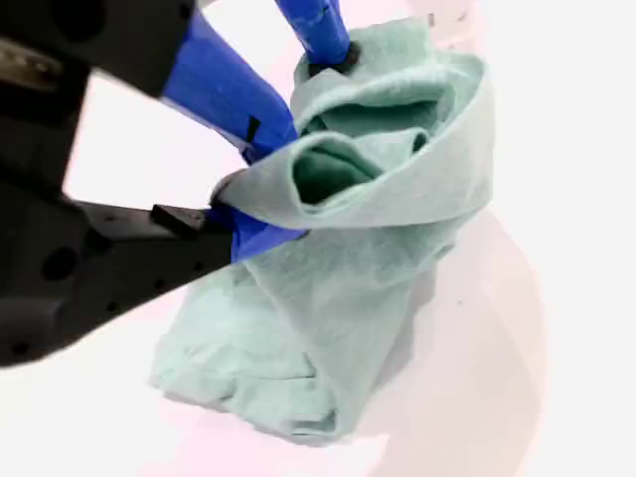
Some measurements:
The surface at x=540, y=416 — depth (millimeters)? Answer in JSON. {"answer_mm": 167}
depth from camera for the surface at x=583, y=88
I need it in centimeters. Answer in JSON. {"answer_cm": 22.5}
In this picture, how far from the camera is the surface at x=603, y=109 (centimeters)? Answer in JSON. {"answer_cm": 21.5}
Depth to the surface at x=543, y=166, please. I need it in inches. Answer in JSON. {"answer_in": 8.4}
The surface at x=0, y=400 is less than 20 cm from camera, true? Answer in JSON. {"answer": false}
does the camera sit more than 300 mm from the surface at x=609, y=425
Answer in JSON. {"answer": false}
